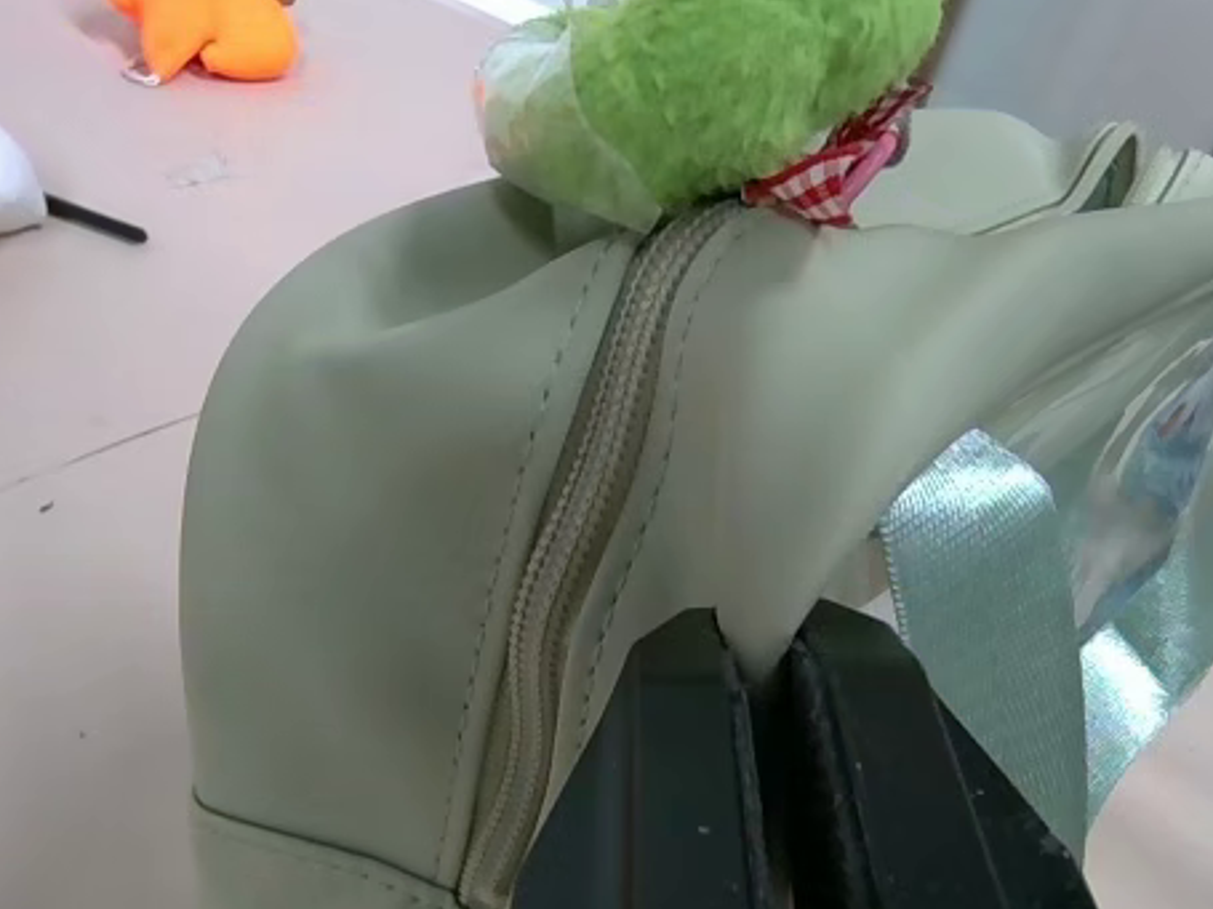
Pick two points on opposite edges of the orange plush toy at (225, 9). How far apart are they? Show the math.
Actual size ≈ 7.7 cm
Edge pixels: (121, 12), (284, 8)
Size in the image = √((284 - 121)² + (12 - 8)²) = 163 px
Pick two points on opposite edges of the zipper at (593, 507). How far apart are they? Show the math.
Actual size ≈ 8.4 cm
Edge pixels: (464, 896), (691, 212)
Size in the image = √((691 - 464)² + (896 - 212)²) = 721 px
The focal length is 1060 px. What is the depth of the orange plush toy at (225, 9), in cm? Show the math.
Distance from the camera = focal length · actual size / size in the image = 1060 · 7.7 / 163 = 50.1 cm
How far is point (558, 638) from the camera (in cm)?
11.5
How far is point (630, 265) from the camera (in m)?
0.111
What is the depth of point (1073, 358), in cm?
12.3
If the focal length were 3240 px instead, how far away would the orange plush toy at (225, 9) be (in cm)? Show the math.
Distance from the camera = focal length · actual size / size in the image = 3240 · 7.7 / 163 = 153.1 cm
